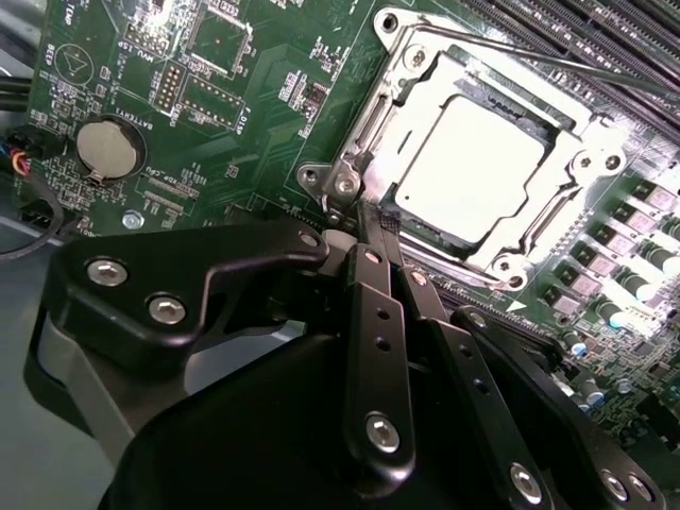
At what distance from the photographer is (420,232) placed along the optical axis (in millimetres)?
161

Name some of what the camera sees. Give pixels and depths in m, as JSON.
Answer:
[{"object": "cpu cover", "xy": [409, 80], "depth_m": 0.134}, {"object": "thin locking lever", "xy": [553, 58], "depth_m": 0.133}, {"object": "green motherboard", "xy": [214, 118], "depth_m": 0.144}]

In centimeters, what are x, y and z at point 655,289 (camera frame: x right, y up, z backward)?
(12.6, -1.5, -16.6)

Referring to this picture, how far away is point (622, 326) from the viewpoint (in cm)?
18.3

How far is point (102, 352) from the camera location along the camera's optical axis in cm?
6.8

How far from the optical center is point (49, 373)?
74 mm

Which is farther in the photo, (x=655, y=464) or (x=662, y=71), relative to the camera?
(x=655, y=464)

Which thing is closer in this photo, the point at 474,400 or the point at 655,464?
the point at 474,400

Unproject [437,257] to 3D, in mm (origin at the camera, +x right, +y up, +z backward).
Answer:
(39, -2, -165)

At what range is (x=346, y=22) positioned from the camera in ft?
0.431

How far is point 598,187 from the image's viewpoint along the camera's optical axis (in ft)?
0.510

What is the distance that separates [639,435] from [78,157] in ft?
0.912

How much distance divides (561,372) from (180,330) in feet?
0.552

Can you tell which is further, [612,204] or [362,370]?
[612,204]

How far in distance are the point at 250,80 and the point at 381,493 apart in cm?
12.6

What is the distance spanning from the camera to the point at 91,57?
0.135m

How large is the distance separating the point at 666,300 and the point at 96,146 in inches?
9.15

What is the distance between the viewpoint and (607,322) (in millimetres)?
174
